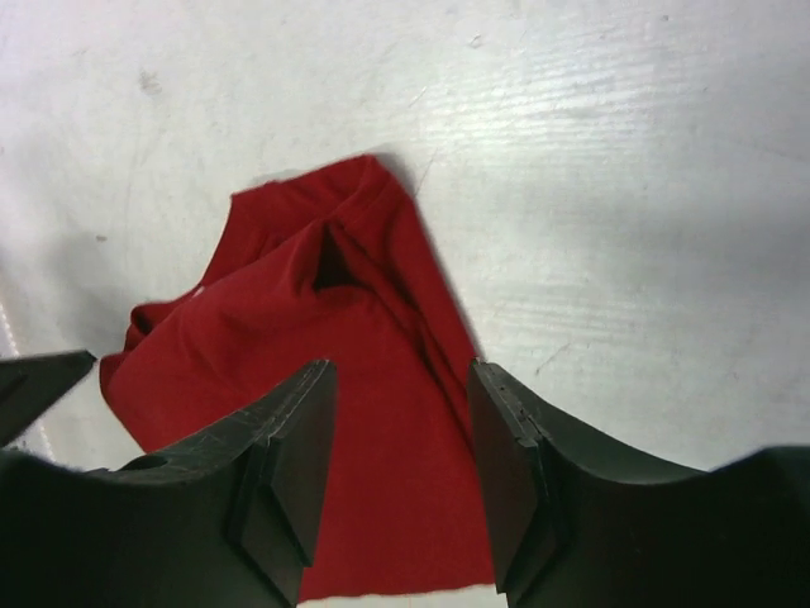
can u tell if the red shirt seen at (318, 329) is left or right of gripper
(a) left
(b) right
a

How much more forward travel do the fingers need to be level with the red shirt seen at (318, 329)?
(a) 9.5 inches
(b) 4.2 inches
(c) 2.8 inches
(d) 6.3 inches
c

